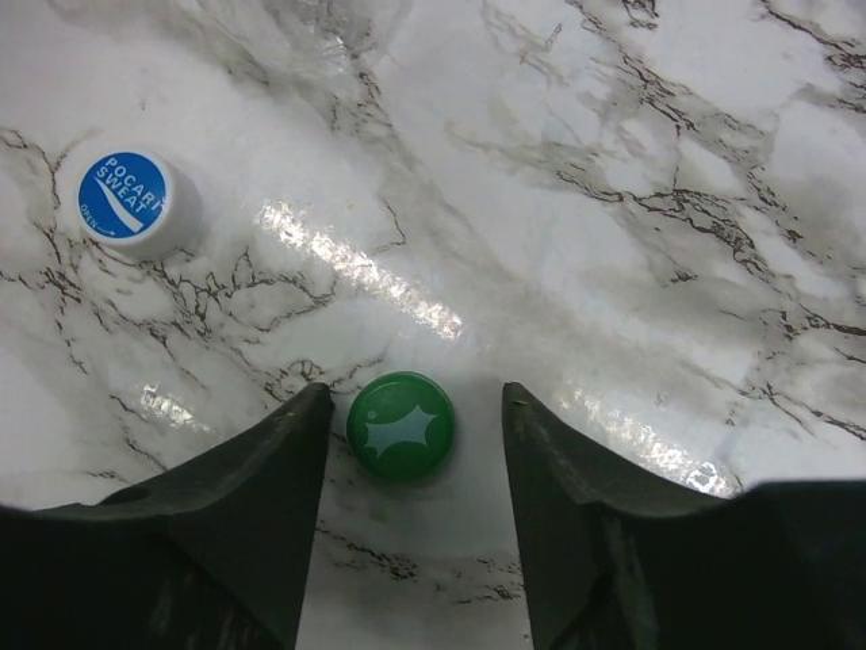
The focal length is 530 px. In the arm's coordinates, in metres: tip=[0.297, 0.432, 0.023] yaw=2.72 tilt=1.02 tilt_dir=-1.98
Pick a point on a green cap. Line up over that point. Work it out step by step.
Green cap: at (401, 425)
Going straight down, the gripper lands at: (414, 398)
Offset right in the image ≈ -0.003 m
Offset up in the image ≈ -0.007 m
Image right, in the arm's axes = (cos(yaw), sin(yaw)) = (cos(2.72), sin(2.72)) = (-0.912, 0.409)
Image up, in the arm's axes = (-sin(yaw), cos(yaw)) = (-0.409, -0.912)
Move = offset right × image right + offset up × image up = -0.003 × (-0.912, 0.409) + (-0.007) × (-0.409, -0.912) = (0.006, 0.005) m
Goal = tip + move = (0.297, 0.432) + (0.006, 0.005) = (0.303, 0.437) m
Length of the move = √(0.006² + 0.005²) = 0.008 m
Lined up to begin with (within 0.02 m)? 0.008 < 0.02, so yes
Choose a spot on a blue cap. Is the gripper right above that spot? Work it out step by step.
Blue cap: at (130, 203)
Going straight down, the gripper lands at: (414, 398)
Offset right in the image ≈ -0.078 m
Offset up in the image ≈ 0.054 m
Image right, in the arm's axes = (cos(yaw), sin(yaw)) = (cos(2.72), sin(2.72)) = (-0.912, 0.409)
Image up, in the arm's axes = (-sin(yaw), cos(yaw)) = (-0.409, -0.912)
Move = offset right × image right + offset up × image up = -0.078 × (-0.912, 0.409) + 0.054 × (-0.409, -0.912) = (0.049, -0.081) m
Goal = tip + move = (0.297, 0.432) + (0.049, -0.081) = (0.346, 0.351) m
Length of the move = √(0.049² + (-0.081)²) = 0.095 m
Lined up (within 0.02 m)? 0.095 ≥ 0.02, so no
